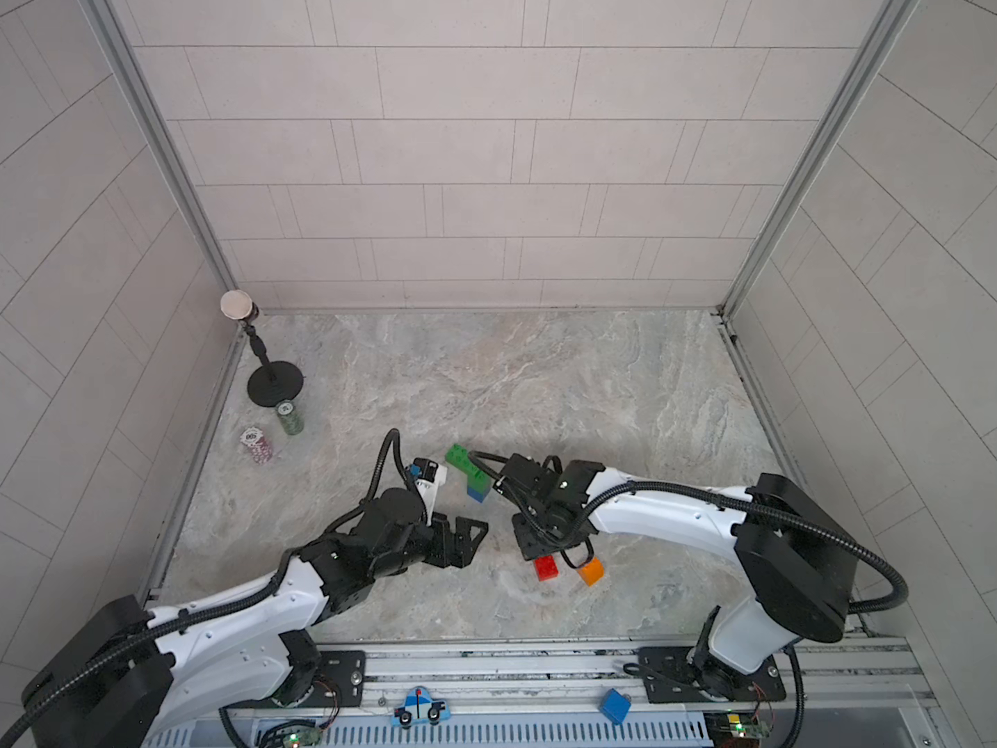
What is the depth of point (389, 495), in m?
0.644
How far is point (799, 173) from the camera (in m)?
0.961
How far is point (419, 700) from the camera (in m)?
0.704
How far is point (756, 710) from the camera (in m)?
0.711
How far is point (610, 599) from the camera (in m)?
0.810
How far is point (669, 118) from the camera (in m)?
0.909
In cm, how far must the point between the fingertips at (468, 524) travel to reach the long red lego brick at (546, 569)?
14.8
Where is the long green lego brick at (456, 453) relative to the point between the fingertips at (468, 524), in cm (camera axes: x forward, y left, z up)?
6.6, 2.0, 10.0
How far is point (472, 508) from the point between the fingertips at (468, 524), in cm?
9.6
